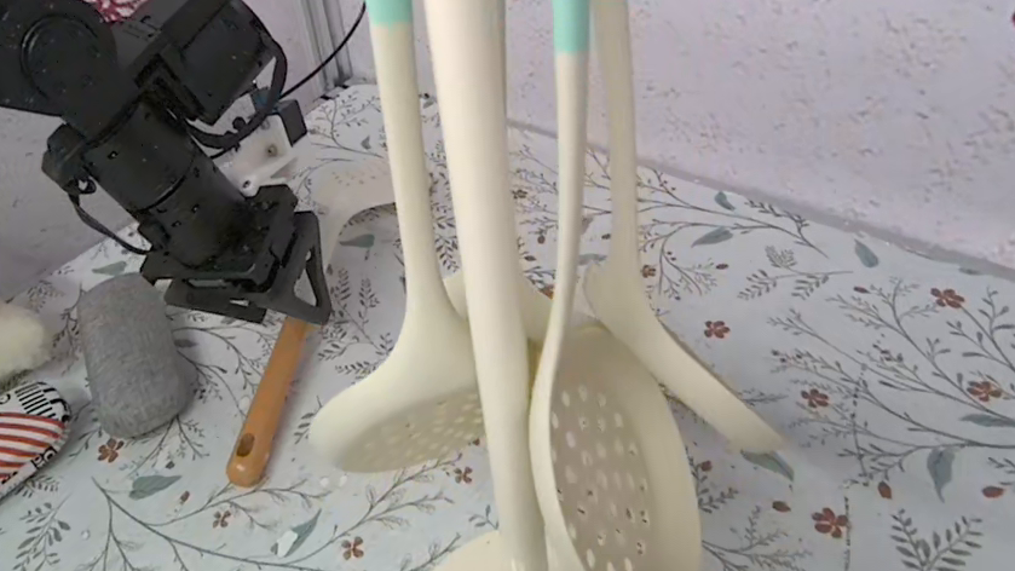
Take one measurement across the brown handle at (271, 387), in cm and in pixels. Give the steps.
Physical span ≈ 11.7 cm
Edges: (240, 485), (294, 318)
Span in pixels = √((294 − 240)² + (485 − 318)²) = 176 px
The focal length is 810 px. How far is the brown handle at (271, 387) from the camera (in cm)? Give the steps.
Distance from the camera = focal length × physical span ÷ span in pixels = 810 × 11.7 ÷ 176 = 53.8 cm
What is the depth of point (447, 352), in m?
0.303
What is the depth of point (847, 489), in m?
0.440
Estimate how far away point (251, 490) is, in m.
0.510
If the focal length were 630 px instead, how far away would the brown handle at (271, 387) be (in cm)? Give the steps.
Distance from the camera = focal length × physical span ÷ span in pixels = 630 × 11.7 ÷ 176 = 41.9 cm
